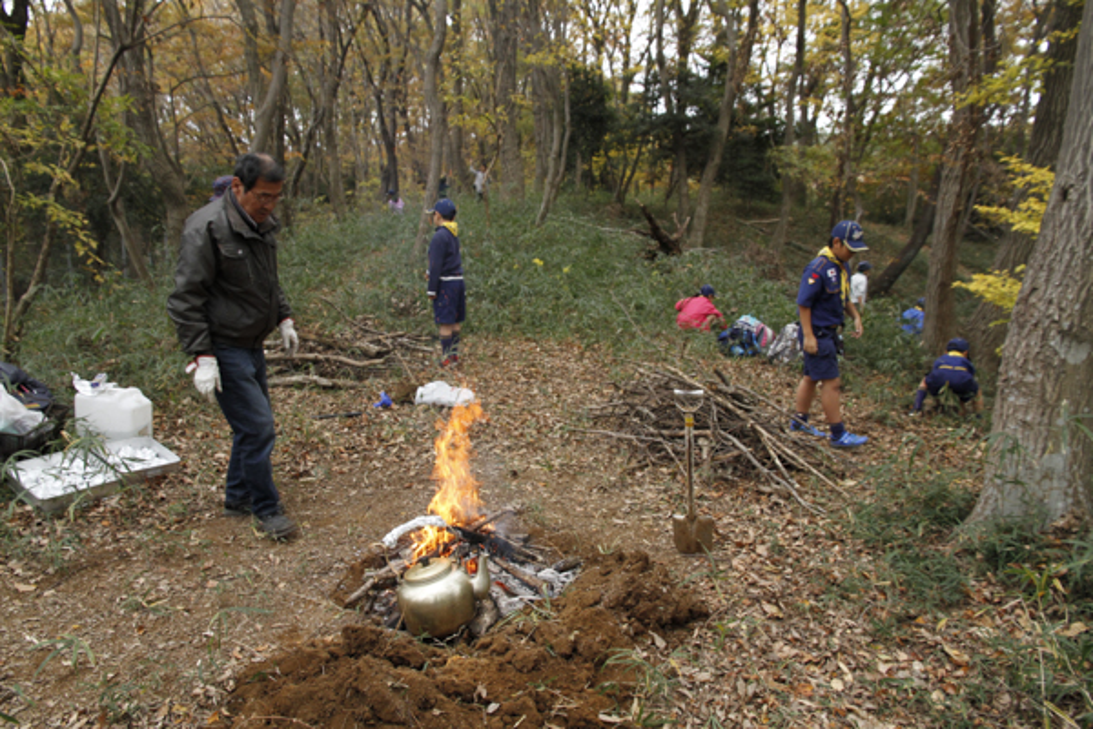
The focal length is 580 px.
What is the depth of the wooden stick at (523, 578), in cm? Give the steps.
Endpoints: (489, 555), (547, 594)
True size ≈ 41.1 cm
Apparent size = √((547 − 489)² + (594 − 555)²) = 70 px
Depth = focal length × true size / apparent size = 580 × 41.1 / 70 = 340.5 cm
